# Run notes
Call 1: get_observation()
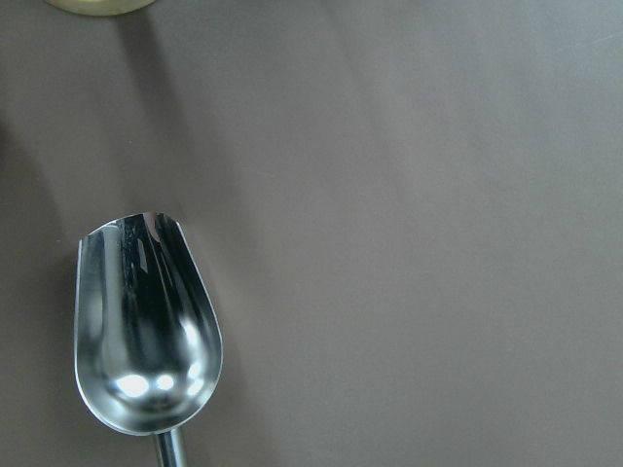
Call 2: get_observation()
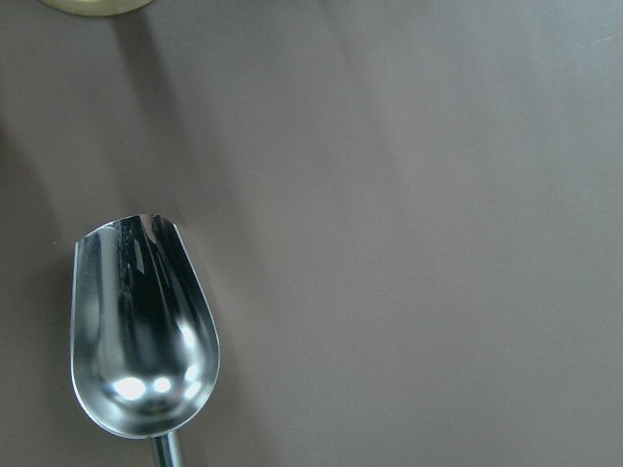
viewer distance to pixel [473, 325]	35.1 cm.
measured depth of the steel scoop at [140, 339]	30.8 cm.
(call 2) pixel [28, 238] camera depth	32.6 cm.
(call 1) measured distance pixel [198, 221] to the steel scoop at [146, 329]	8.5 cm.
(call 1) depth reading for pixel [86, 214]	33.0 cm.
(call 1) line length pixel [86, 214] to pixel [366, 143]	21.4 cm.
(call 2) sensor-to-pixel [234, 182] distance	33.5 cm.
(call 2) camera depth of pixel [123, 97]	32.8 cm.
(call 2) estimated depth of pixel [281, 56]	33.4 cm.
